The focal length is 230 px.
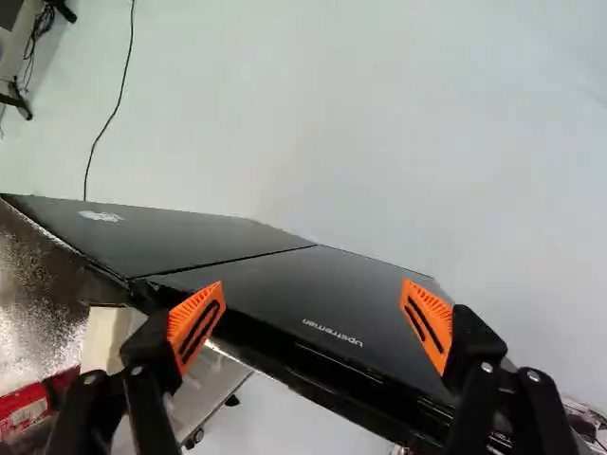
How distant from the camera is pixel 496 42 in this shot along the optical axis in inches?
32.06

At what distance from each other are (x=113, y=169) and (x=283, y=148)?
1.23 meters

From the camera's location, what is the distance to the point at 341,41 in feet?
3.27

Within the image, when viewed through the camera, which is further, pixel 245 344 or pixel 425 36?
pixel 425 36

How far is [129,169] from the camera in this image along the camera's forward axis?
4.667 feet

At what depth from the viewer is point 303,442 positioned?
104.1 centimetres

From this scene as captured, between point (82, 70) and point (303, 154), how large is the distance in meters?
1.93

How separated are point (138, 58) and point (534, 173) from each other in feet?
7.17

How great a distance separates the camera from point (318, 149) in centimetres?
102.6

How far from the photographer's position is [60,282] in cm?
30.8

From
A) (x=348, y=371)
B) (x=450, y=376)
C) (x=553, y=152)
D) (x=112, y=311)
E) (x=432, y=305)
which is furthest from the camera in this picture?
(x=553, y=152)

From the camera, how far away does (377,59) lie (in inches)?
37.23

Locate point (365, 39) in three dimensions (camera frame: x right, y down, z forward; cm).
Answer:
(23.5, -85.3, 96.3)

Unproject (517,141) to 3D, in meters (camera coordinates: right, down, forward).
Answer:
(0.743, -0.343, 0.797)

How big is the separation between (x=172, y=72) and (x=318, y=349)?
5.729ft

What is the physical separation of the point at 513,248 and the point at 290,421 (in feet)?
3.95

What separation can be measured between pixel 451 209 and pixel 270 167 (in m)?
0.81

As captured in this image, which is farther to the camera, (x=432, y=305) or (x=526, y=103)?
(x=526, y=103)

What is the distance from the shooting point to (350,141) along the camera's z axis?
98.0cm

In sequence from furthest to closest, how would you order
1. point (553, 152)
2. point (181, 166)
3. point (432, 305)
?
point (181, 166) → point (553, 152) → point (432, 305)

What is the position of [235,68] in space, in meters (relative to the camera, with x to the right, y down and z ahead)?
(-0.396, -0.879, 1.171)

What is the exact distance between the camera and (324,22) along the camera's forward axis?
3.351 ft

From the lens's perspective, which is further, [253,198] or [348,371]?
[253,198]
